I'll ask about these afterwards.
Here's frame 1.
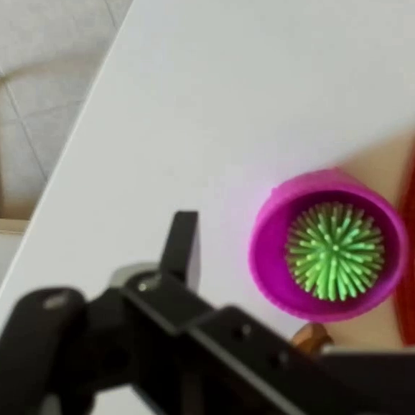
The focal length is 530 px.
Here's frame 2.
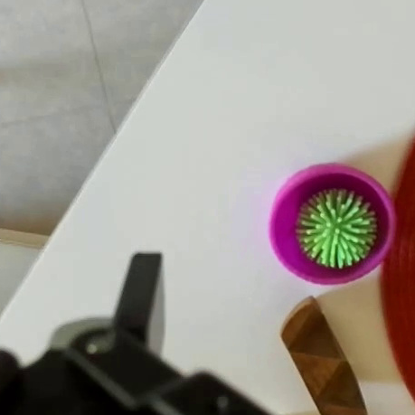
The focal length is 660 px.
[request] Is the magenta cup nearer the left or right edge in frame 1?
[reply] right
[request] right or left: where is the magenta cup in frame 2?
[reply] right
